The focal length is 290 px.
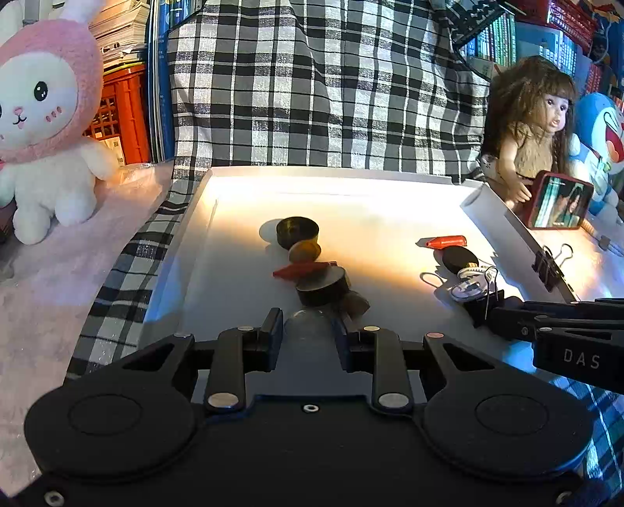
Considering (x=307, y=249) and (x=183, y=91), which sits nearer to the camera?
(x=307, y=249)

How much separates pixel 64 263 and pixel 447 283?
33.0 cm

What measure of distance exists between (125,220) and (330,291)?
214mm

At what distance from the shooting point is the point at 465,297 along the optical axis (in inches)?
7.39

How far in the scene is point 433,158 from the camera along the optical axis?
33.3cm

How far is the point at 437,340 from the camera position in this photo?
0.292 ft

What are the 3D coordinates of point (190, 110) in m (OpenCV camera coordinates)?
(-0.127, -0.143, 0.269)

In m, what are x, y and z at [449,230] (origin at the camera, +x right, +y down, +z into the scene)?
(0.137, -0.015, 0.262)

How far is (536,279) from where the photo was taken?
0.659 feet

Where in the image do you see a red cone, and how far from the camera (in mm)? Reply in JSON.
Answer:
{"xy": [302, 270], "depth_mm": 196}

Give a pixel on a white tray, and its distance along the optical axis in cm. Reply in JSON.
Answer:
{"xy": [371, 203], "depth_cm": 27.8}

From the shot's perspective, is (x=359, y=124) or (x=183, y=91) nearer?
(x=183, y=91)

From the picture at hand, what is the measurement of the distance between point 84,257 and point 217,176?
0.486 feet

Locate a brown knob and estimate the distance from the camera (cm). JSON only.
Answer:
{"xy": [305, 250], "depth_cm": 20.6}

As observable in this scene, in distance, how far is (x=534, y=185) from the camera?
270 mm

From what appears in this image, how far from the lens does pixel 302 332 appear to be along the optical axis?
17.0 centimetres

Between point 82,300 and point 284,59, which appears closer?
point 82,300

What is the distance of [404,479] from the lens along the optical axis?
36 mm

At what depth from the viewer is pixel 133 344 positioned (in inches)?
5.83

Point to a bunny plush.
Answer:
(43, 129)

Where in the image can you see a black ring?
[297,232]

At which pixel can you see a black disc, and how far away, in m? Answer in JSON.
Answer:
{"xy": [324, 289], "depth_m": 0.170}

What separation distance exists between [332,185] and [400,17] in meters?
0.240
